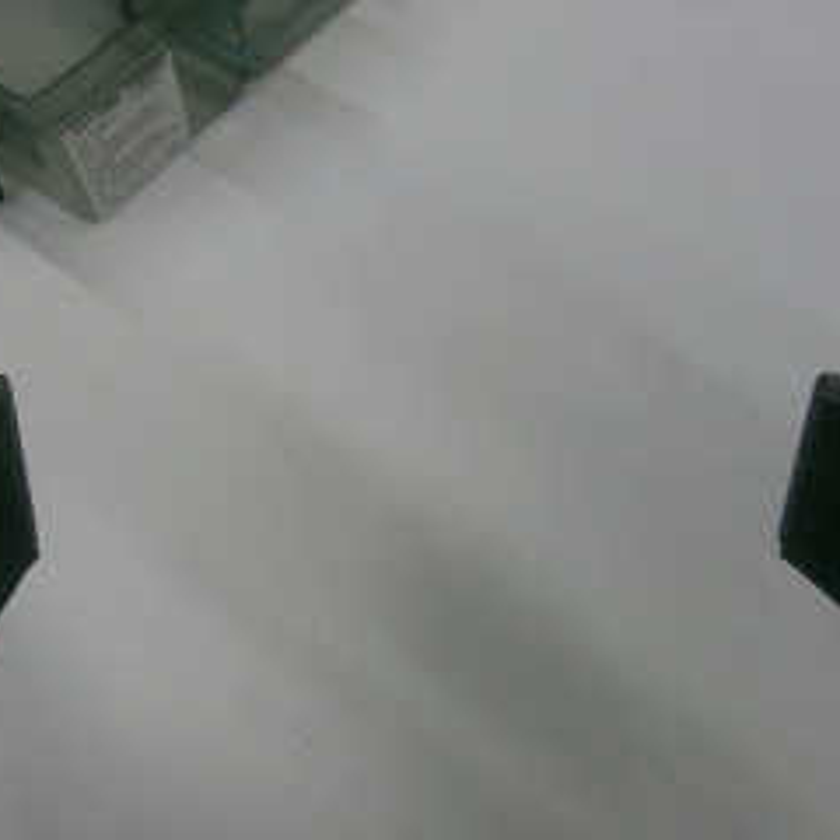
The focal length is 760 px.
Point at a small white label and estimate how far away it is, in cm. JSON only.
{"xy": [127, 134], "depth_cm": 18.3}
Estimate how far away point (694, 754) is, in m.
0.135
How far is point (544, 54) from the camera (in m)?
0.222
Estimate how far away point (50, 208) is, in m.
0.199
